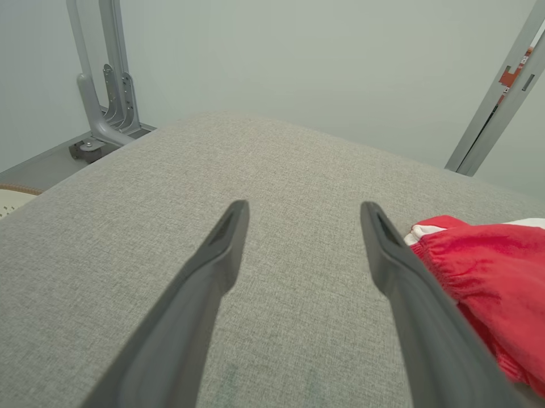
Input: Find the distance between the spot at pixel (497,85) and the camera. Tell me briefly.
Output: Depth: 21.0 inches.
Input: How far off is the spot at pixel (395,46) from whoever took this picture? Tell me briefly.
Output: The camera is 22.3 inches from the spot at pixel (395,46).
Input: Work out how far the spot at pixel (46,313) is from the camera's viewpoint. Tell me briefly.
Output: Maybe 7.3 inches.
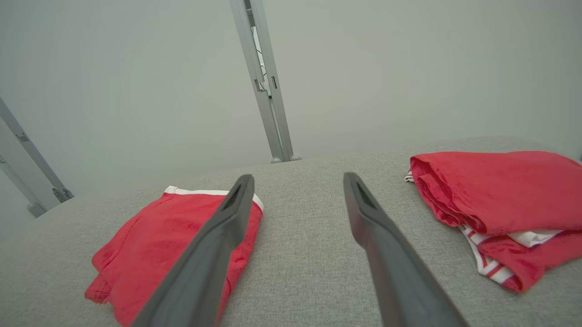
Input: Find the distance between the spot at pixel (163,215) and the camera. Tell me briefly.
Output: Depth: 10.1 inches.
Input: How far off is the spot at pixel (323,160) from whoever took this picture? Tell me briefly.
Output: The camera is 17.1 inches from the spot at pixel (323,160).
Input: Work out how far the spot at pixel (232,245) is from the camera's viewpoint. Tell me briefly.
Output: Maybe 3.3 inches.
